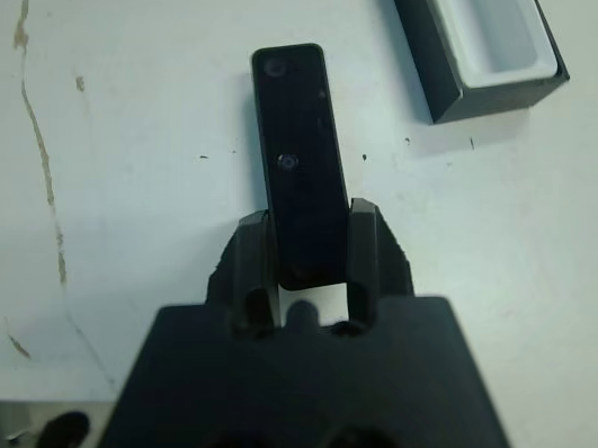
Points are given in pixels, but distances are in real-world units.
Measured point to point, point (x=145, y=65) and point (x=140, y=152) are 37 mm apart.
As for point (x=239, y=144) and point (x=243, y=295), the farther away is point (x=239, y=144).
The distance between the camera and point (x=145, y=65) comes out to 138 mm.
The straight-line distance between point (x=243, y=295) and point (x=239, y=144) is 75 mm.
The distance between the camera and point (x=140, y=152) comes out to 131 mm.
